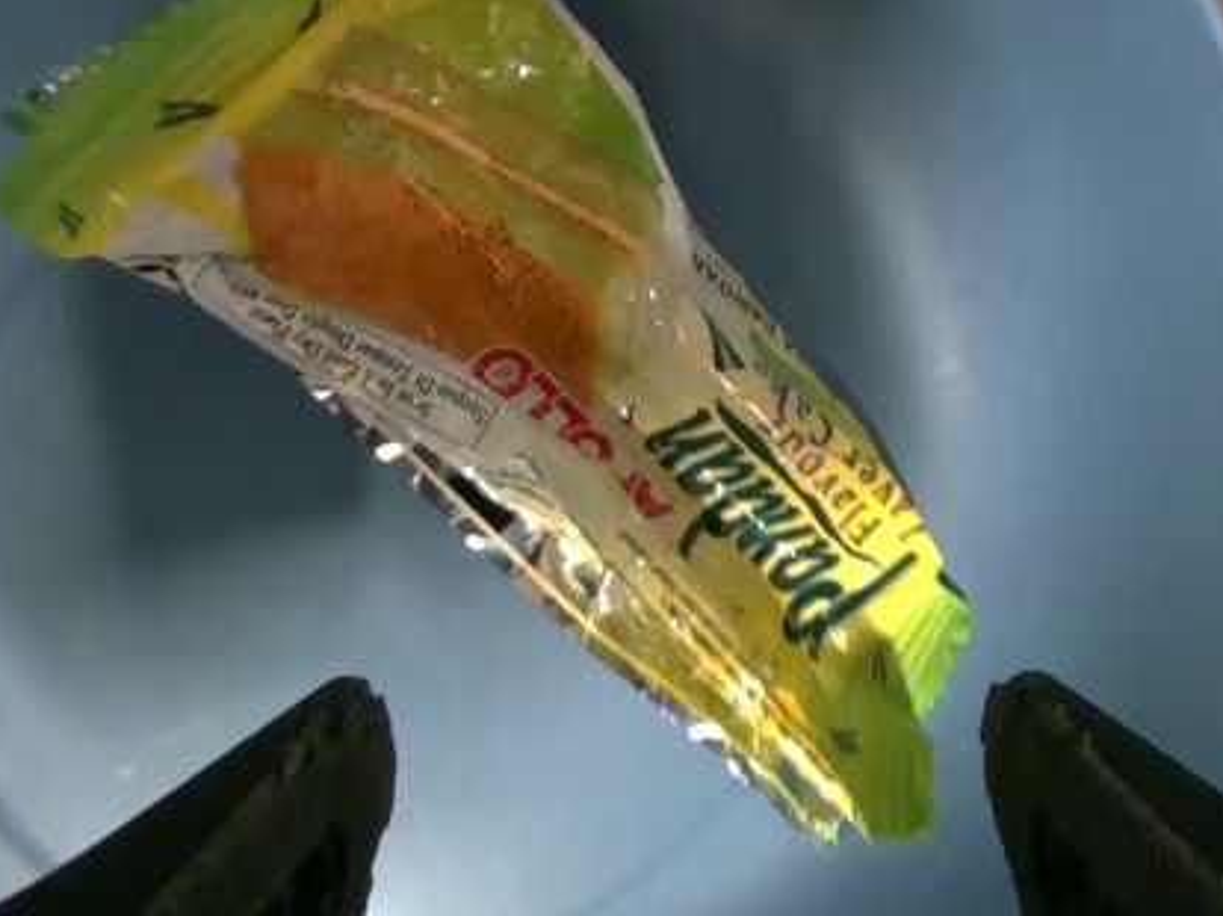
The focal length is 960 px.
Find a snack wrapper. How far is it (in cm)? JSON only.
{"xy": [355, 158], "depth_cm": 10.0}
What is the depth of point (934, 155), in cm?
12.5
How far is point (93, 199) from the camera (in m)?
0.088
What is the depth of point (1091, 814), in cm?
7.4
